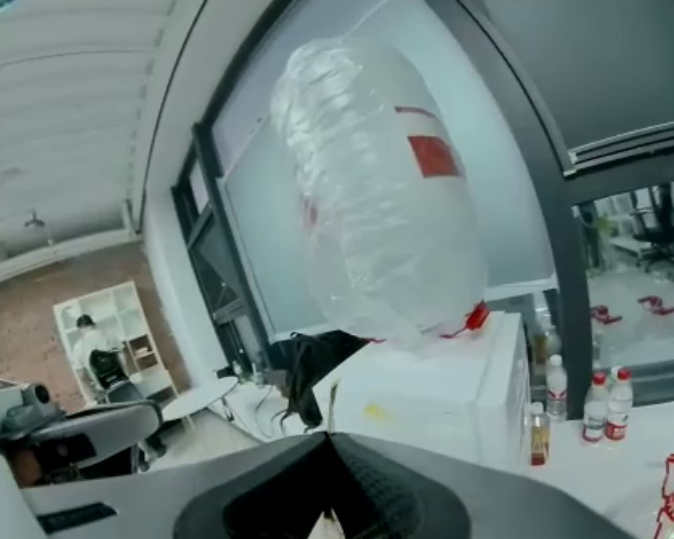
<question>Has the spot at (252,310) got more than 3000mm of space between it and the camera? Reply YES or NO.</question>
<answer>NO</answer>
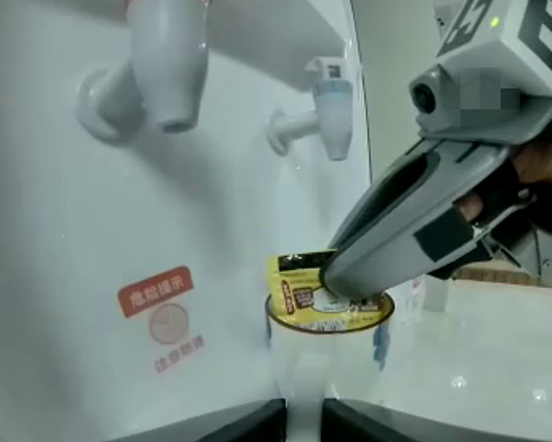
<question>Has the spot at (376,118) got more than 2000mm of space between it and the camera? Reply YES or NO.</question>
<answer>NO</answer>
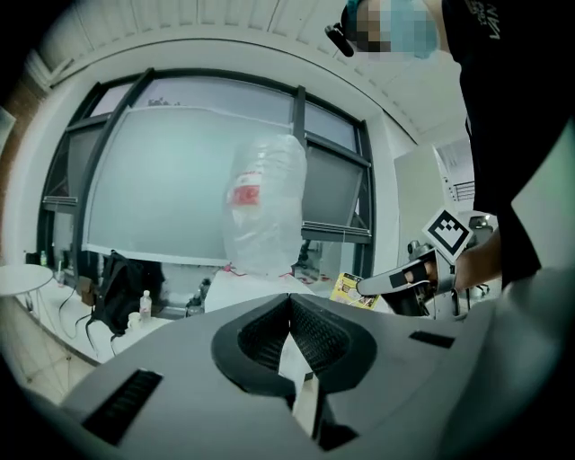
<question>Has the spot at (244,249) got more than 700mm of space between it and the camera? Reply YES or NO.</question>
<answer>NO</answer>
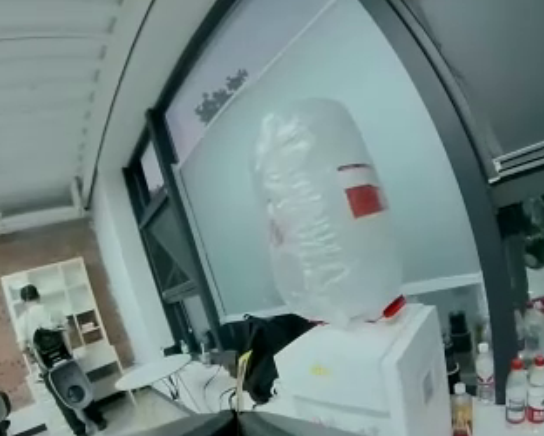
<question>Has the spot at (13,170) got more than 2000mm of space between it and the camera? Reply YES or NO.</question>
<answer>YES</answer>
